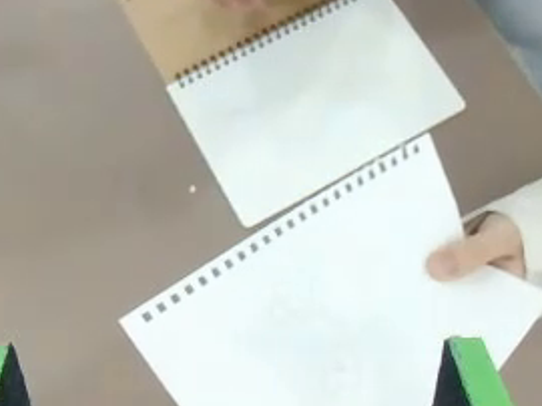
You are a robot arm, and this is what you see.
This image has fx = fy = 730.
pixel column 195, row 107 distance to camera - 59.3 cm.
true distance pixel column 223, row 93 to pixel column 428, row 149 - 17.3 cm.
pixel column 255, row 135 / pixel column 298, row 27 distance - 10.5 cm.
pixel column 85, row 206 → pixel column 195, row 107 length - 12.1 cm.
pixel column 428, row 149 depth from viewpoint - 57.1 cm.
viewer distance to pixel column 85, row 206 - 57.4 cm.
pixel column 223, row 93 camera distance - 59.5 cm.
